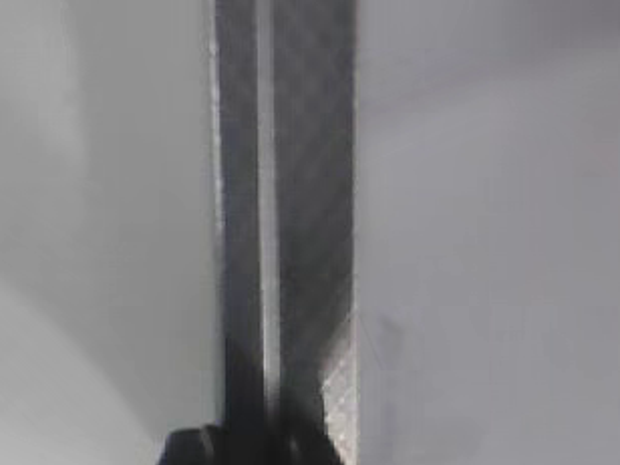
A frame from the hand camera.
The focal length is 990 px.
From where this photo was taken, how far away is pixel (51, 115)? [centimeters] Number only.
13

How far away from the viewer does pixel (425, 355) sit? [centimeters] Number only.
14

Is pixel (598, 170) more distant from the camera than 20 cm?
no

